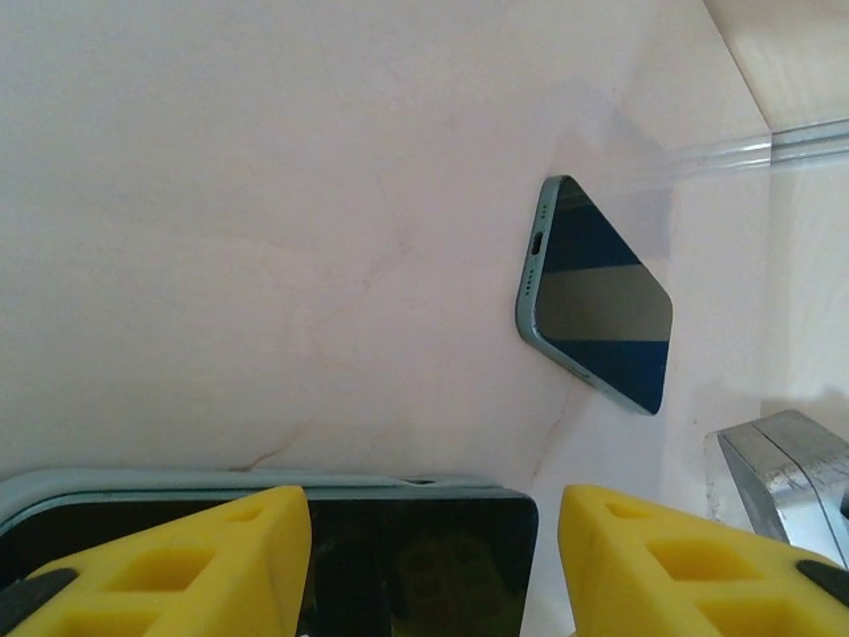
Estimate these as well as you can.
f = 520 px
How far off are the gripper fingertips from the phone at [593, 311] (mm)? roughly 157 millimeters
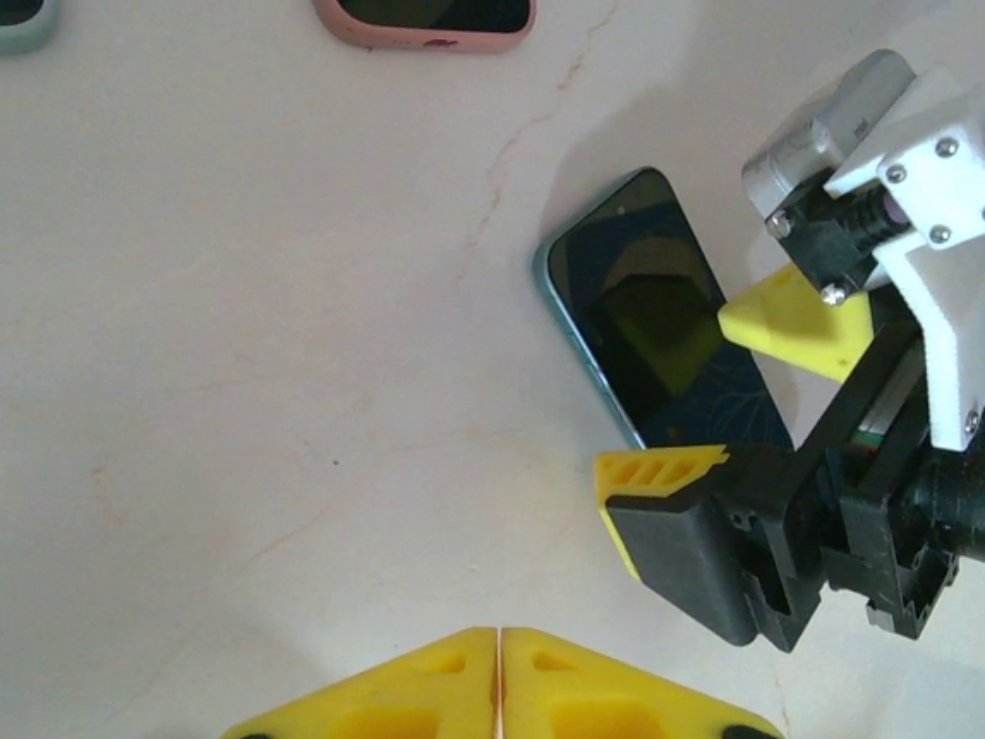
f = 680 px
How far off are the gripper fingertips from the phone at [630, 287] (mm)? roughly 177 millimeters
